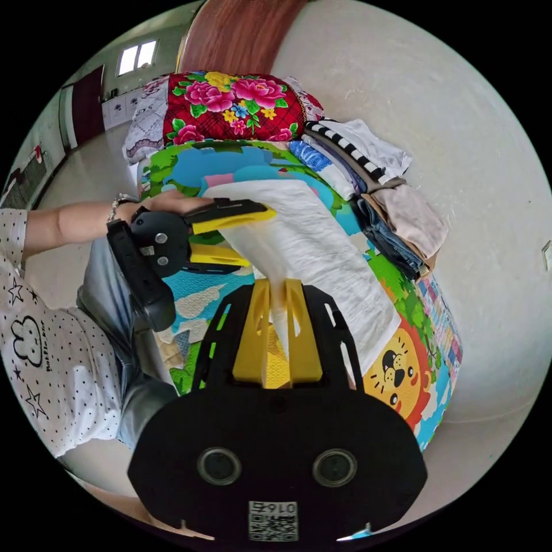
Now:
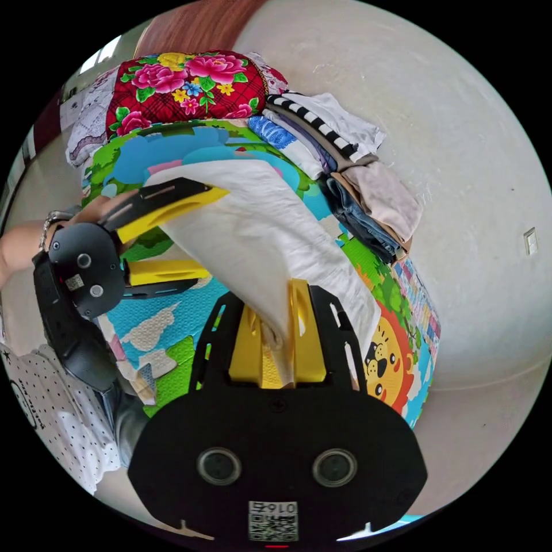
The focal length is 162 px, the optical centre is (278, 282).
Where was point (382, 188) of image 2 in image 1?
[408, 208]
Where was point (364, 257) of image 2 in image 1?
[389, 272]
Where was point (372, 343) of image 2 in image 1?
[391, 351]
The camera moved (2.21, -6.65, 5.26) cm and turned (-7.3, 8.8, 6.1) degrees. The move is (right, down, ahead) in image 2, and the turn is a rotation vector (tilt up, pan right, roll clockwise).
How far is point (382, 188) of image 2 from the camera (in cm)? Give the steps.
Match in image 1: (408, 208)
Lens distortion: too large to triangulate
Estimated depth ≈ 54.8 cm
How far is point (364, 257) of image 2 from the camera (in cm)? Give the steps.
Match in image 1: (389, 272)
Lens distortion: too large to triangulate
Estimated depth ≈ 60.0 cm
